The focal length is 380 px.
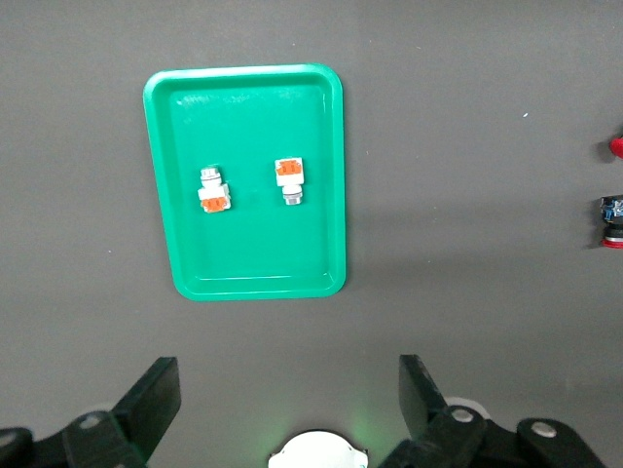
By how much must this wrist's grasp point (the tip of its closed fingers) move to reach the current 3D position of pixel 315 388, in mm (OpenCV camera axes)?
(13, 206, 507)

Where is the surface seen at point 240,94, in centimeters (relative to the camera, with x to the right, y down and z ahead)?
(-10.1, -19.9, 51.9)

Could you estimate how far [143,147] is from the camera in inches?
21.36

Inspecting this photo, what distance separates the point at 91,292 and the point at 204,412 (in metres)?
0.296

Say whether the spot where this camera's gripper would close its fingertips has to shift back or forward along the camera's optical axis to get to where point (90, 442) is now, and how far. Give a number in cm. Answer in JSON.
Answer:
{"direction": "back", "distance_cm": 6.8}

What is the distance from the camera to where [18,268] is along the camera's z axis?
60.1 centimetres

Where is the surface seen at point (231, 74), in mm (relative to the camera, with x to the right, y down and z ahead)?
(-109, -214, 492)

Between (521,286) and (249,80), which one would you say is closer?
(249,80)

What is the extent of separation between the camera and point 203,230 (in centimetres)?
58.0

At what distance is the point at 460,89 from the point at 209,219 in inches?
16.01

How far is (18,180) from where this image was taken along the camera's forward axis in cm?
55.6

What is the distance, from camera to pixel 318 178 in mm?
555

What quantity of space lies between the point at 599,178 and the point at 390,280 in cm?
34.2

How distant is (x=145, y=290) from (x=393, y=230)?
0.410 meters

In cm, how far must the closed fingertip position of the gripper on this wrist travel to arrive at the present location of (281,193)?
42.0

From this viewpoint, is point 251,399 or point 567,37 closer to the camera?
point 567,37

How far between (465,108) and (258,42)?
29.8 centimetres

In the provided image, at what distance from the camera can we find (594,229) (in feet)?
1.899

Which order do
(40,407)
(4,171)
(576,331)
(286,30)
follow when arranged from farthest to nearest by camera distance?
(40,407), (576,331), (4,171), (286,30)

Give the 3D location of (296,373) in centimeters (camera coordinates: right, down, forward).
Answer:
(-3.2, 23.8, 66.2)

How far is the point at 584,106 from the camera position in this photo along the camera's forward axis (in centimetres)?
52.3

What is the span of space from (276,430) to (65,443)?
677 mm

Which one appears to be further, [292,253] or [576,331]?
[576,331]

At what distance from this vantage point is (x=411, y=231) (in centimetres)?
58.1

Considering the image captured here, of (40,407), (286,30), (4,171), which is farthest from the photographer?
(40,407)

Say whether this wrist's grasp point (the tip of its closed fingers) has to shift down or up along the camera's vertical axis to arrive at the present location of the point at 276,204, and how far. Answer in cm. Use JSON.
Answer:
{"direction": "up", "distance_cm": 11.3}

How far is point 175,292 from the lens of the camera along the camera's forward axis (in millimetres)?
613
